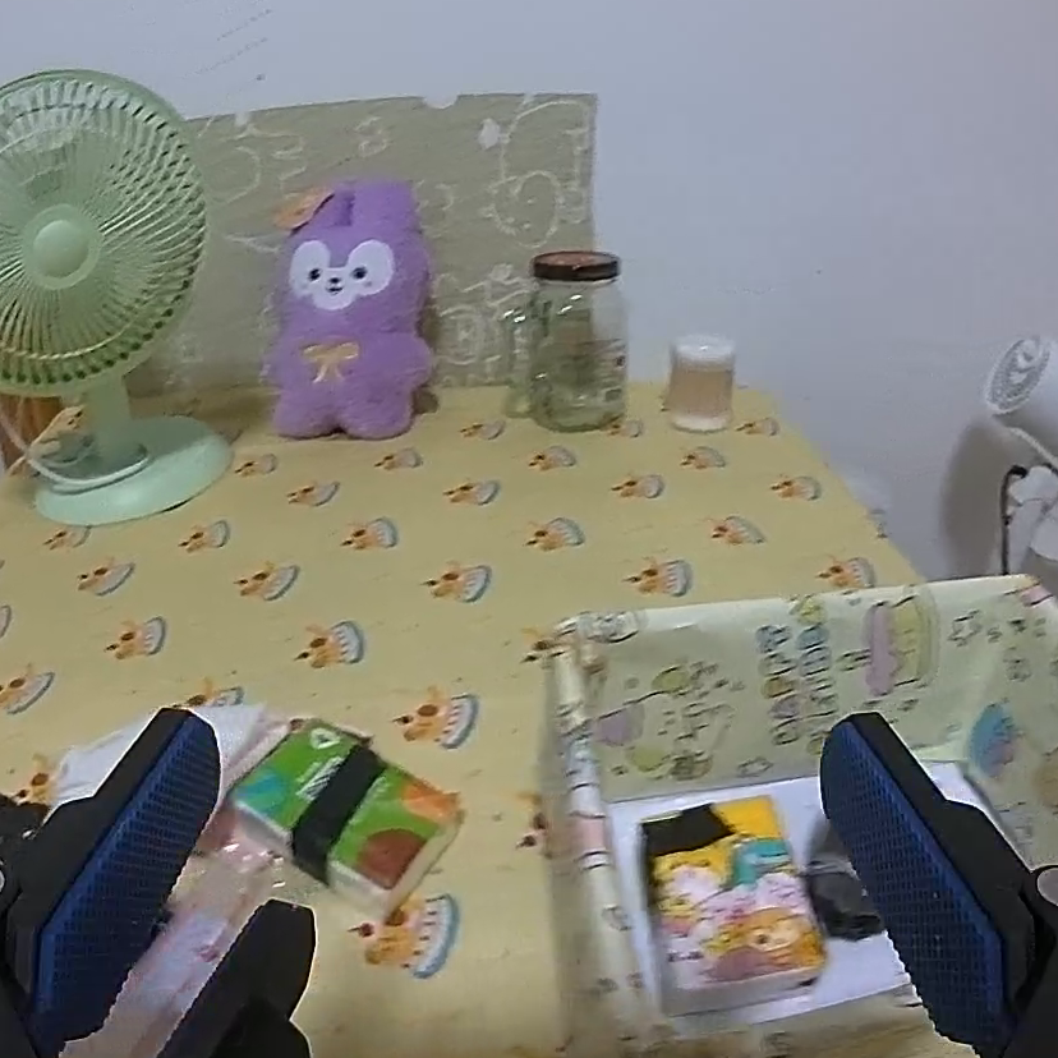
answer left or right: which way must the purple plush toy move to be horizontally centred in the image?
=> Right.
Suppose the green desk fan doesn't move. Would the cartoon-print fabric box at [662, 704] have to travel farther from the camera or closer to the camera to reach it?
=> Farther.
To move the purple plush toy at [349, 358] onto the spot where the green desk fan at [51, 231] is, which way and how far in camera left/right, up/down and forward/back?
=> Left 14.4 cm, up 4.6 cm and back 22.7 cm.
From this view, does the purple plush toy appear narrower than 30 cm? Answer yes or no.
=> Yes.
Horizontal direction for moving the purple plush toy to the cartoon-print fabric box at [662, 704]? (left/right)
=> Right.
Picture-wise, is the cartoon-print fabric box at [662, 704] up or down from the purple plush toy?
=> Down.
